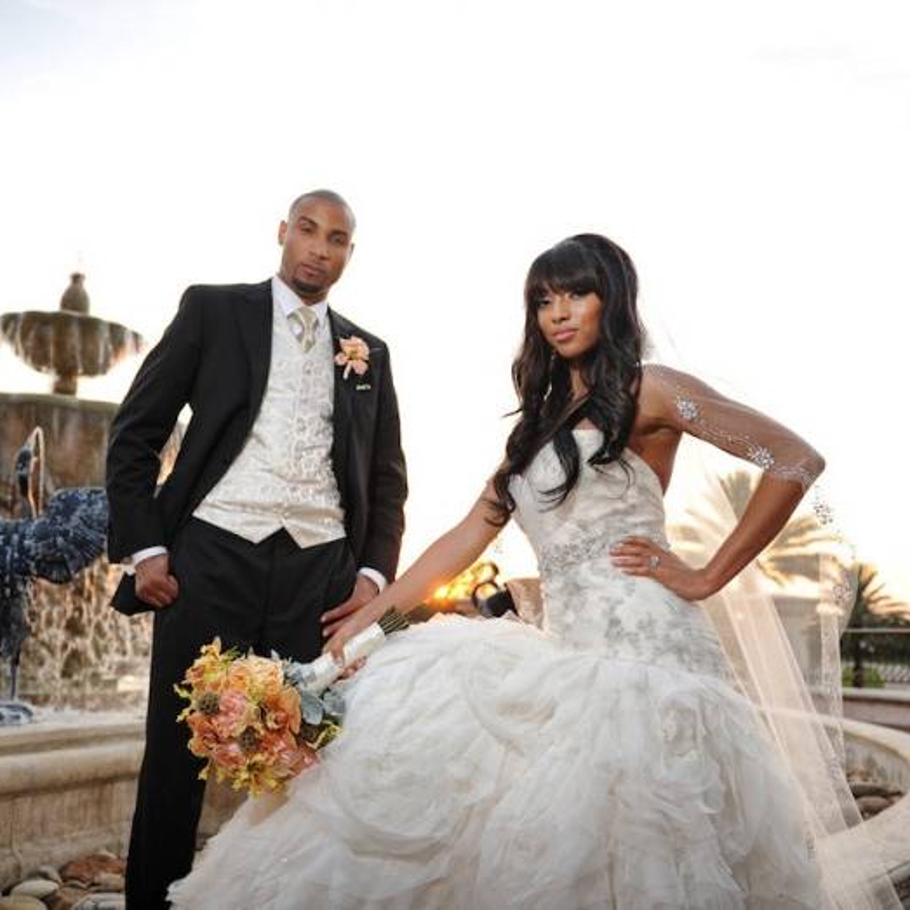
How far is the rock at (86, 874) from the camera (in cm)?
407.0
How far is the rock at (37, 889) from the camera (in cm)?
368.9
